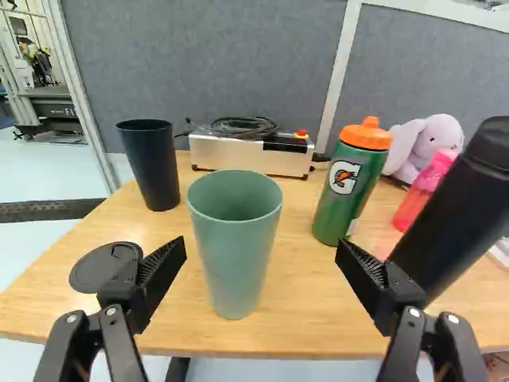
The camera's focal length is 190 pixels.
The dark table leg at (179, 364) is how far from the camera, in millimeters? 685 millimeters
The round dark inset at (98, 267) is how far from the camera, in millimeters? 276 millimeters
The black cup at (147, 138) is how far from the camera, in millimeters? 310 millimeters
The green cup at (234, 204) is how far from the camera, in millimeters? 228 millimeters
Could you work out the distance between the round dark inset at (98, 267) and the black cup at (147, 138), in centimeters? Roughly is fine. 21 centimeters
